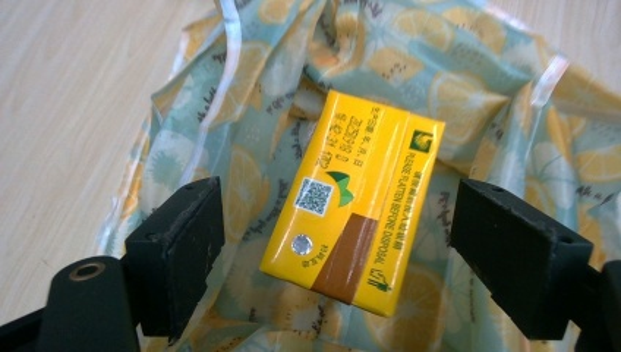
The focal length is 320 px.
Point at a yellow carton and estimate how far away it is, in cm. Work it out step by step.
Position in the image: (339, 247)
Edge pixels: (325, 294), (387, 106)
Span in pixels = sqrt((387 - 325)^2 + (294 - 106)^2) = 198 px
Real span ≈ 6.3 cm
Distance from the camera = focal length * real span / span in pixels = 320 * 6.3 / 198 = 10.2 cm
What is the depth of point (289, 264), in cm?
9.3
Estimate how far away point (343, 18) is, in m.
0.18
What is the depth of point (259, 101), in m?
0.18
